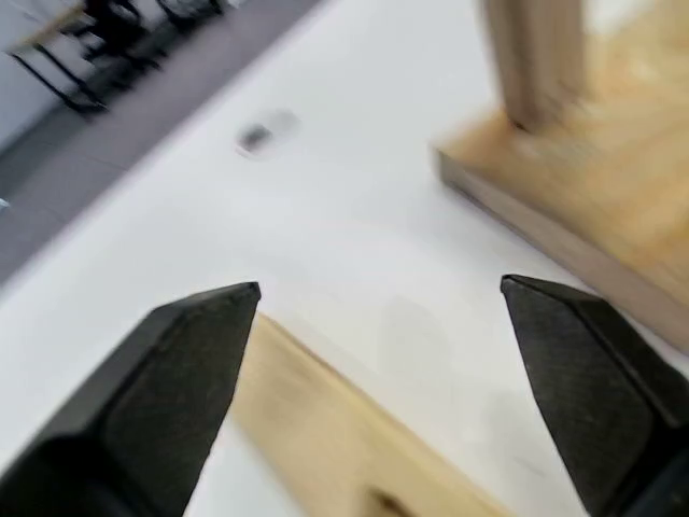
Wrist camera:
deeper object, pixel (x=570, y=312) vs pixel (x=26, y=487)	pixel (x=570, y=312)
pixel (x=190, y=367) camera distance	7 cm
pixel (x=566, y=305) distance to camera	7 cm
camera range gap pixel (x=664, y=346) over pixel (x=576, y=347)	7 cm
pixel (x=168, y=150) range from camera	38 cm
